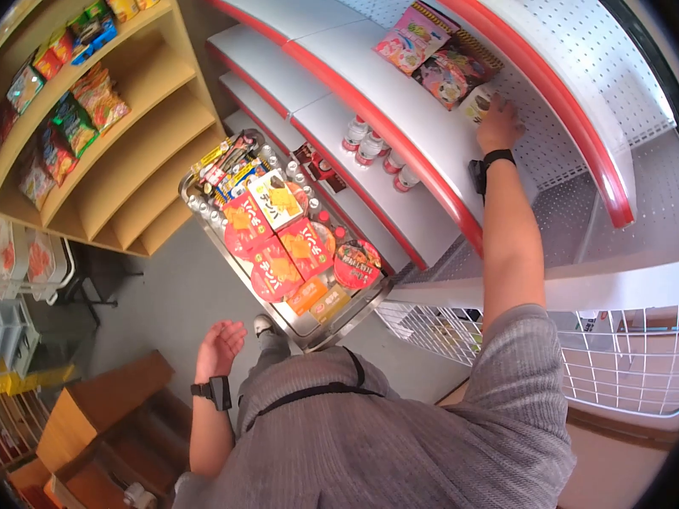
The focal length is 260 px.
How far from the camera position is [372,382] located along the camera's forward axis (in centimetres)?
47.9

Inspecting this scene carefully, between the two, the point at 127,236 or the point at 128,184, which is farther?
the point at 127,236

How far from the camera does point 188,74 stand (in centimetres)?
61.5

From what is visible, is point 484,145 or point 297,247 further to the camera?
point 297,247

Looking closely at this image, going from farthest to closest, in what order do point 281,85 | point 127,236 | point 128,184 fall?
point 127,236 > point 128,184 > point 281,85

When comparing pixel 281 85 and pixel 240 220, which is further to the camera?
pixel 281 85

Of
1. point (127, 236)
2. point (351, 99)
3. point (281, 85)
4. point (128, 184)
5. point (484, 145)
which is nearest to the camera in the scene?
point (484, 145)

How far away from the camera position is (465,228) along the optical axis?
0.477 metres

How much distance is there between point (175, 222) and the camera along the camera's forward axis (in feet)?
4.631

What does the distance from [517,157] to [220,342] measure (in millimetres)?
881

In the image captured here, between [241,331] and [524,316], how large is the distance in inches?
20.65

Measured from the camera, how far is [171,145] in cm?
90.4

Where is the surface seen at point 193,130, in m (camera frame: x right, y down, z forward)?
(-0.642, -0.554, 0.933)

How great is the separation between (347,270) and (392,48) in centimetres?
61.3

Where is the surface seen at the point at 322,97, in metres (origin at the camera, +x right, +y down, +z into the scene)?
(-0.051, -0.523, 0.755)

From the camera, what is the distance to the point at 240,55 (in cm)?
75.0

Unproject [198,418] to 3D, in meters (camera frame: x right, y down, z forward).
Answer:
(-0.262, 0.314, 0.368)

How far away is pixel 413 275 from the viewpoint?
1.187 metres

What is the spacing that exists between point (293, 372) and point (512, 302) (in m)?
0.417

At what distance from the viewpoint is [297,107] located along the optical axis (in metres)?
0.784

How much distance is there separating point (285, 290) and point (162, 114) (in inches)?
37.82

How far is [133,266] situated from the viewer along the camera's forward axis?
1330 millimetres

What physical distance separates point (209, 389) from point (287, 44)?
0.784 metres
